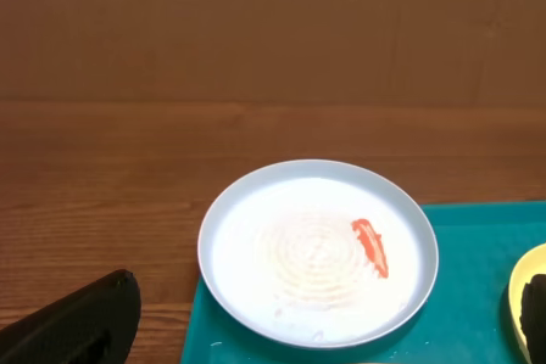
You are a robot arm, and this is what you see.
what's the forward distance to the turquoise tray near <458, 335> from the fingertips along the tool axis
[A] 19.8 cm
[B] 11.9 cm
B
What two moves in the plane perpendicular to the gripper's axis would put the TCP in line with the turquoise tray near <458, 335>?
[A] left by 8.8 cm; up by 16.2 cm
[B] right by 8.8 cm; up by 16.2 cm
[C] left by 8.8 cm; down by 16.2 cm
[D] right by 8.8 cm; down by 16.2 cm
D
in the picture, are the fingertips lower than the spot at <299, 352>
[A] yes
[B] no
B
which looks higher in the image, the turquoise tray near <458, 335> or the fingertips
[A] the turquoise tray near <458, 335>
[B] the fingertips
B
